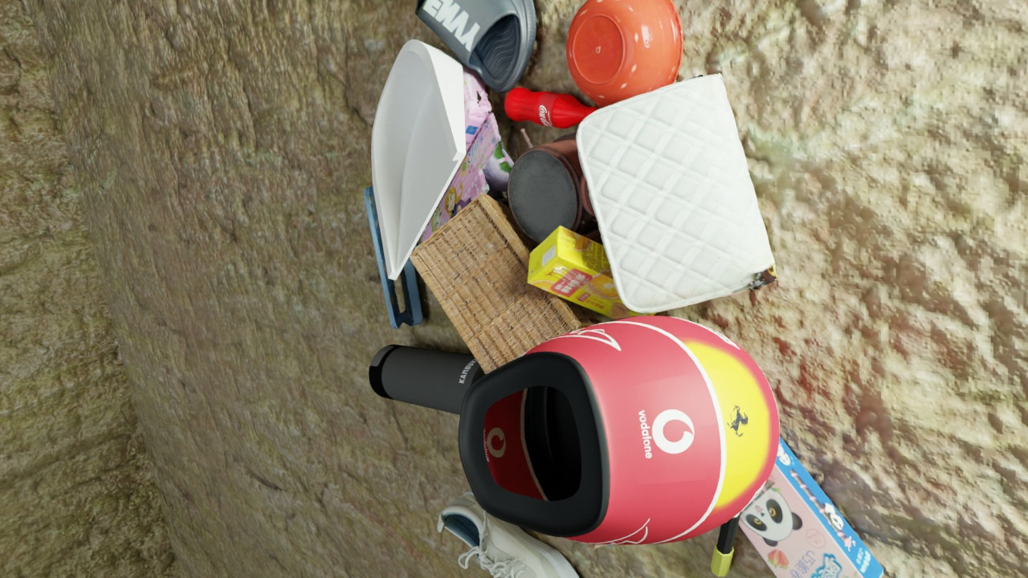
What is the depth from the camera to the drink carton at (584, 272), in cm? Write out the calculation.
Edges: (528, 263), (642, 313)
Real span across the line of sight ≈ 12.3 cm
Span in pixels = √((642 - 528)² + (313 - 263)²) = 124 px
Focal length ≈ 740 px
Distance = focal length × real span / span in pixels = 740 × 12.3 / 124 = 73.4 cm
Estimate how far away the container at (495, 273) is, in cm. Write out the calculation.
Edges: (446, 222), (539, 344)
Real span across the line of sight ≈ 17.0 cm
Span in pixels = √((539 - 446)² + (344 - 222)²) = 153 px
Distance = focal length × real span / span in pixels = 740 × 17.0 / 153 = 82.2 cm
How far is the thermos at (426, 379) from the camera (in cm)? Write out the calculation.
Edges: (374, 356), (478, 379)
Real span across the line of sight ≈ 14.9 cm
Span in pixels = √((478 - 374)² + (379 - 356)²) = 107 px
Distance = focal length × real span / span in pixels = 740 × 14.9 / 107 = 103.0 cm
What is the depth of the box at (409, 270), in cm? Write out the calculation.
Edges: (370, 186), (402, 325)
Real span across the line of sight ≈ 20.5 cm
Span in pixels = √((402 - 370)² + (325 - 186)²) = 143 px
Distance = focal length × real span / span in pixels = 740 × 20.5 / 143 = 106.1 cm
